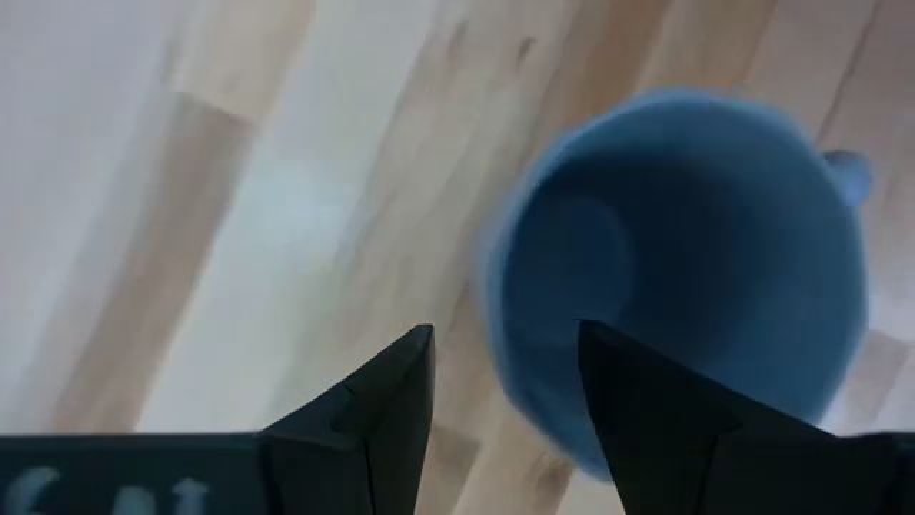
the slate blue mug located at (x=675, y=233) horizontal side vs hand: Right
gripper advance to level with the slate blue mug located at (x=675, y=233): 0.061 m
